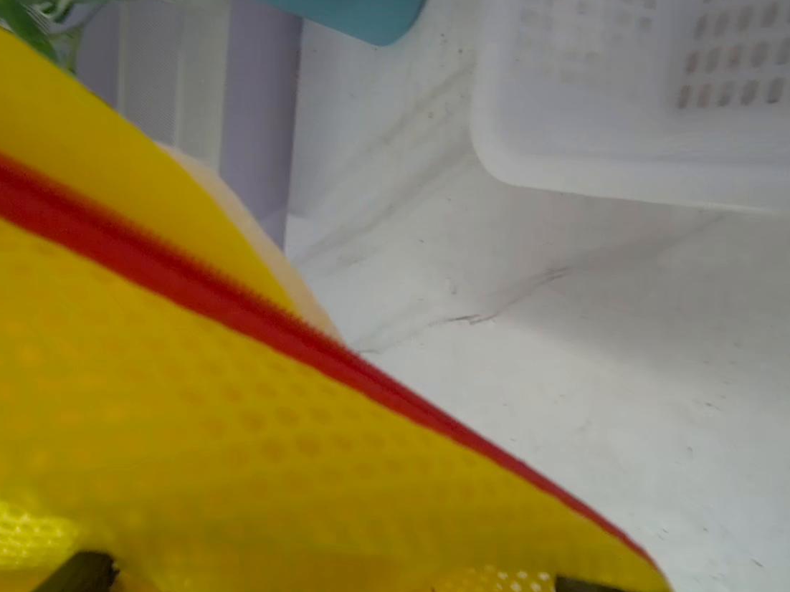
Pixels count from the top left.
Input: For alignment with the white perforated basket at pixel (765, 27), how should the TCP move sideways and vertically in the tool frame, in cm?
Output: 20.5 cm to the right, 9.3 cm up
Input: Project the fingertip-to-white perforated basket at pixel (765, 27) vector onto the approach axis: how long is it, in cm?
Output: approx. 19.6 cm
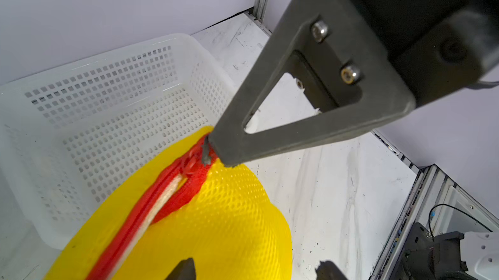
Input: For alignment with the white perforated plastic basket at pixel (98, 63), how should the TCP move sideways and vertically in the tool frame, in cm?
Output: 28.5 cm to the left, 4.8 cm up
Input: Project the fingertip-to-white perforated plastic basket at pixel (98, 63) vector onto the approach axis: how long is it, in cm?
Output: approx. 34.4 cm
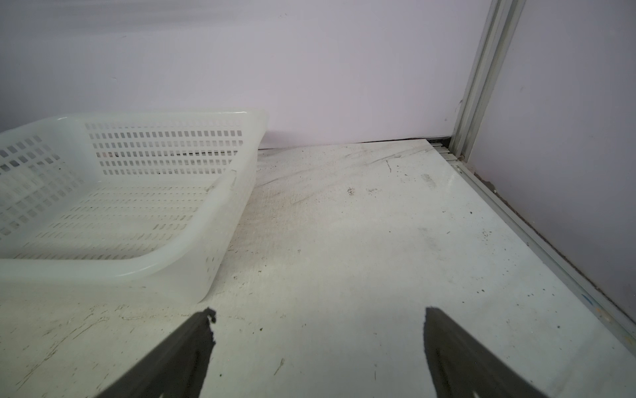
Input: Project the fingertip-to-white perforated basket at pixel (103, 267) vector onto the approach axis: how long is it, in cm?
Output: approx. 3.3 cm
